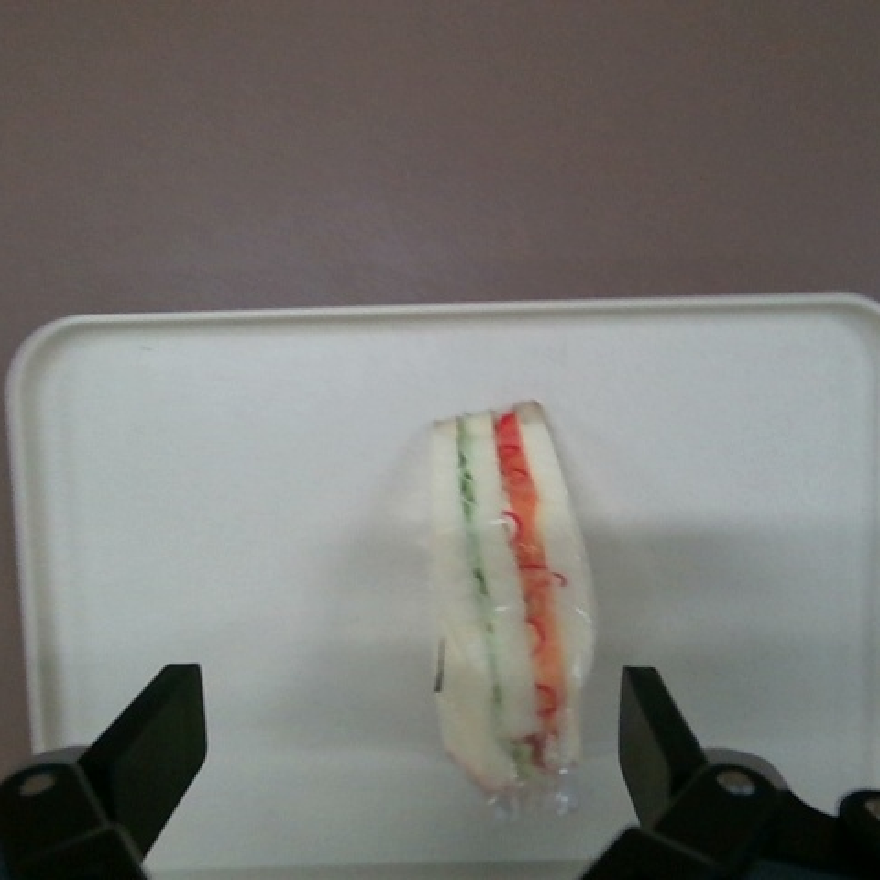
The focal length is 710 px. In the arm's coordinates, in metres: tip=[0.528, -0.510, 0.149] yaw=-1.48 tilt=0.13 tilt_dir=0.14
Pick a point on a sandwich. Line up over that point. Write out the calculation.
Sandwich: at (503, 615)
Where the gripper would land: (437, 584)
Error right in the picture ≈ 0.023 m
Error up in the picture ≈ -0.007 m
Picture right, in the arm's axes = (cos(yaw), sin(yaw)) = (cos(-1.48), sin(-1.48)) = (0.091, -0.996)
Picture up, in the arm's axes = (-sin(yaw), cos(yaw)) = (0.996, 0.091)
Move = error right × picture right + error up × picture up = 0.023 × (0.091, -0.996) + (-0.007) × (0.996, 0.091) = (-0.005, -0.024) m
New position = tip + move = (0.528, -0.510) + (-0.005, -0.024) = (0.523, -0.534) m
Distance to move = √((-0.005)² + (-0.024)²) = 0.025 m
Lined up already (within 0.02 m)? 0.025 ≥ 0.02, so no
